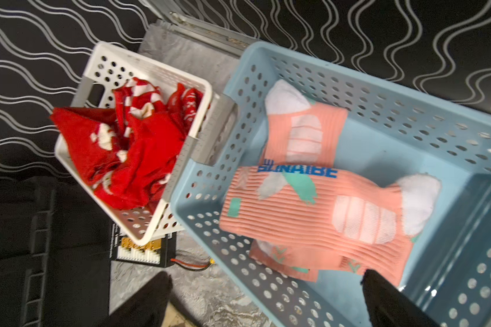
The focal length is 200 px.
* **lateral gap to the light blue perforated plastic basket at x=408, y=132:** 14 centimetres to the right
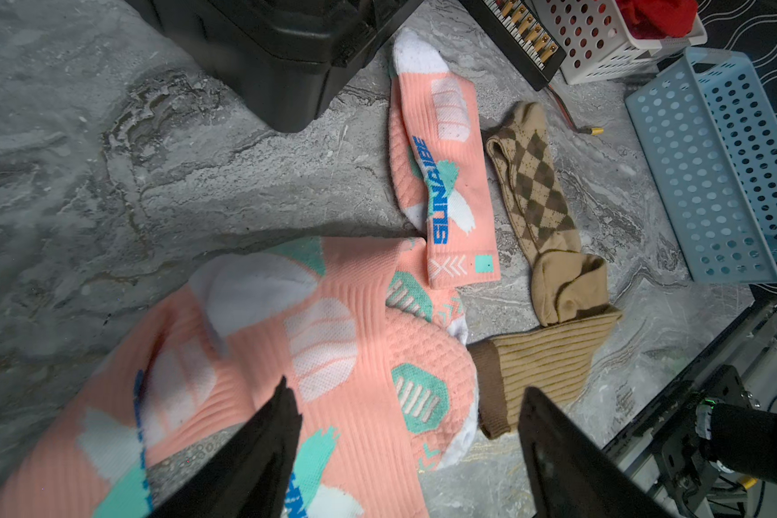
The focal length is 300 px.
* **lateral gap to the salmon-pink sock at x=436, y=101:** 2 centimetres to the right
